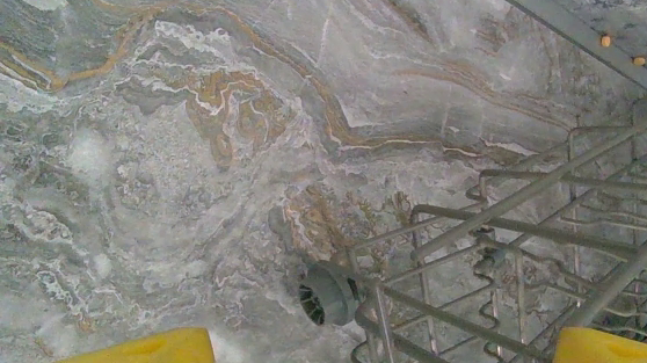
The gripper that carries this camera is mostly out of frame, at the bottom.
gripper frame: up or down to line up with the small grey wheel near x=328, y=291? down
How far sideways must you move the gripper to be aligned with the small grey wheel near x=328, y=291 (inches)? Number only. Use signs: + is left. +1.1
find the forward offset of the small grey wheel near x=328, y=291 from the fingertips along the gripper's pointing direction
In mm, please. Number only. 115
